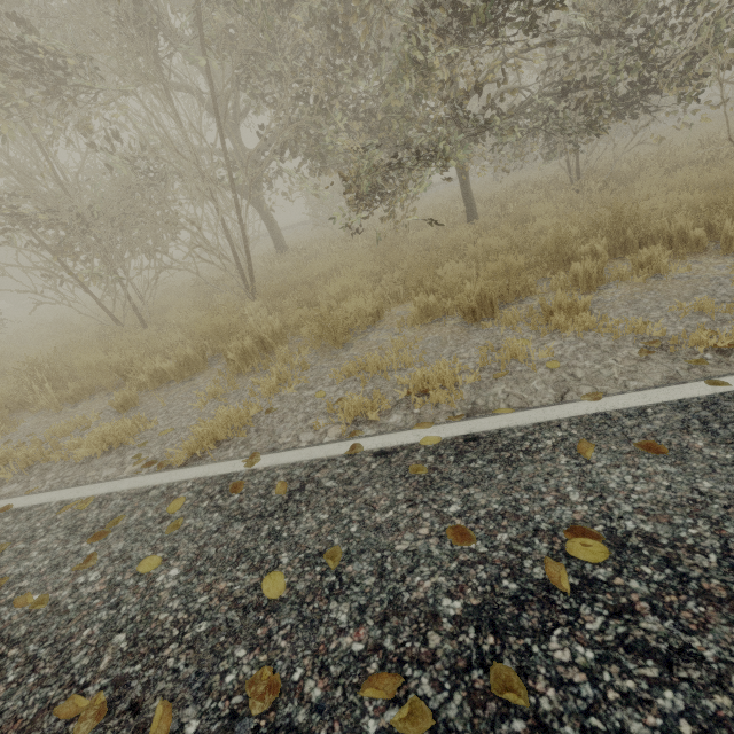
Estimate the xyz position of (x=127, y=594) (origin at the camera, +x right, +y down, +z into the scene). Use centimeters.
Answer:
(-125, 119, 192)

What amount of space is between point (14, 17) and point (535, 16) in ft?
25.8

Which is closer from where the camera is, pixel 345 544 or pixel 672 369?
pixel 345 544

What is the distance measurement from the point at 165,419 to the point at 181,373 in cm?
123

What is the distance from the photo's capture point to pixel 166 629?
1.68 metres

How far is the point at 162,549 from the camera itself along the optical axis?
2.15 metres

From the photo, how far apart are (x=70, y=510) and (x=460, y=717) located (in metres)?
3.07

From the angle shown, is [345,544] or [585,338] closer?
[345,544]

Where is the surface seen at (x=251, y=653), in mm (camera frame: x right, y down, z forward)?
(-465, 1155, 1481)

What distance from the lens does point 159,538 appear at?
2.25 meters

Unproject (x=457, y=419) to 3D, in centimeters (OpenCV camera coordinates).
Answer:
(64, 37, 260)

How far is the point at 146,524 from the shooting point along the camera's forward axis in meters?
2.42

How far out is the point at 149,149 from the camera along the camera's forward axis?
7621 mm

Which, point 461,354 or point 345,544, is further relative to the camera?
point 461,354

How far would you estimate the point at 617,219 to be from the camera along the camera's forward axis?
5160 mm

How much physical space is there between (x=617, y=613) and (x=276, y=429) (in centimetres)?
273

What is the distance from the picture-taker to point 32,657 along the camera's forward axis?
1725 millimetres

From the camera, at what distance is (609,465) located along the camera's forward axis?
1.88m

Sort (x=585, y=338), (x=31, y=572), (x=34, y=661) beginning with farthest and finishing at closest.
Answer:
(x=585, y=338) > (x=31, y=572) > (x=34, y=661)

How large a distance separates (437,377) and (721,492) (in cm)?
203

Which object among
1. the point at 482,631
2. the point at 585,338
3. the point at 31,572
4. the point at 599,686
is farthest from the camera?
the point at 585,338

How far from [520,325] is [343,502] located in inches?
115

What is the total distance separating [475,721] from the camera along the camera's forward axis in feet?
3.68
